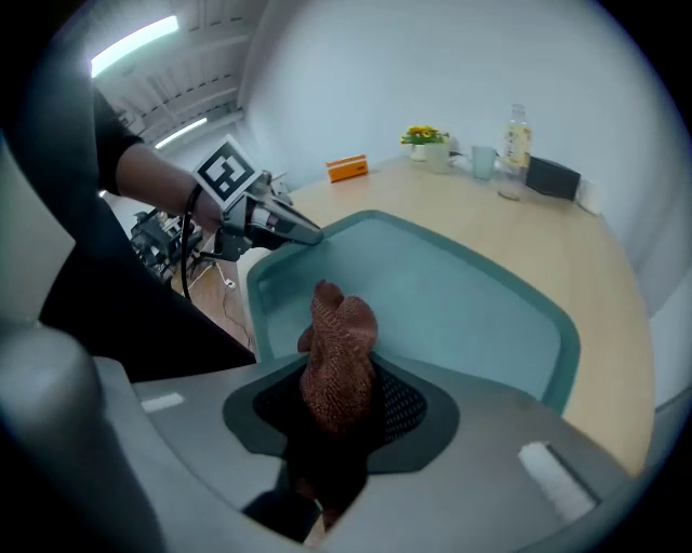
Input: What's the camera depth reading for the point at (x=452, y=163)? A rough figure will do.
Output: 20in
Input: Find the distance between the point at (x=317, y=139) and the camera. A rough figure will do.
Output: 52in
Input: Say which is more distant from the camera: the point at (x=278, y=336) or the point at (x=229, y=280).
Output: the point at (x=229, y=280)
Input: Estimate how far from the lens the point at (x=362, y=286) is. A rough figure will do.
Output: 7in
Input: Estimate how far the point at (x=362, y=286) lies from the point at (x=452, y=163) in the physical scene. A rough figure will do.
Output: 27in
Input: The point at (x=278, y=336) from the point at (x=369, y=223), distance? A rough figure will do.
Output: 9in
